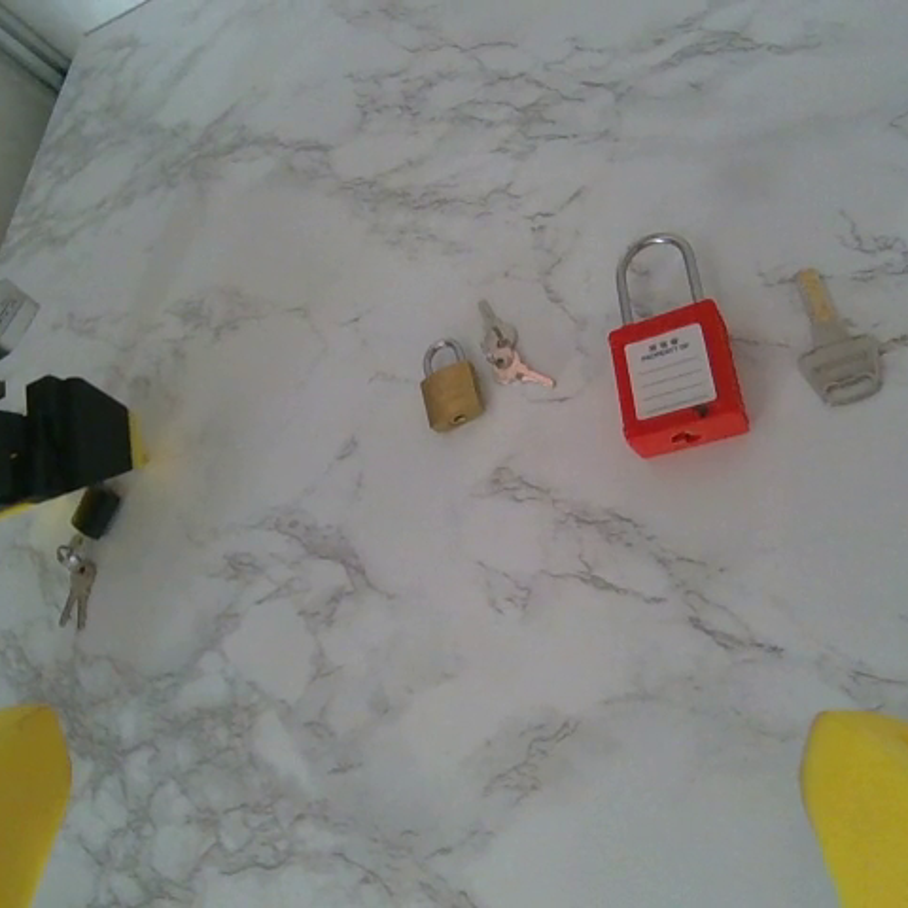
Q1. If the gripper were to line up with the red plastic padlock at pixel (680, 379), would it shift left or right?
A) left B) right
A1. B) right

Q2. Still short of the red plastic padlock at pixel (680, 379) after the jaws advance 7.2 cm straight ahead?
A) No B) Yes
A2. B) Yes

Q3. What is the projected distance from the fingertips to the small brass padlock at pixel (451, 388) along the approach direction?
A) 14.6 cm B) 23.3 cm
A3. B) 23.3 cm

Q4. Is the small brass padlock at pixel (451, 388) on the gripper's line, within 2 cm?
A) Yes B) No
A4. B) No

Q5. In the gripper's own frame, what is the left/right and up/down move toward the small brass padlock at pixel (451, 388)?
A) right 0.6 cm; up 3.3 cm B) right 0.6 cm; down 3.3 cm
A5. B) right 0.6 cm; down 3.3 cm

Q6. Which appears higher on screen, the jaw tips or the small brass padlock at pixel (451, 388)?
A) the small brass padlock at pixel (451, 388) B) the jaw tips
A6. A) the small brass padlock at pixel (451, 388)

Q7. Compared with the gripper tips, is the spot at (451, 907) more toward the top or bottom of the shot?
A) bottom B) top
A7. A) bottom

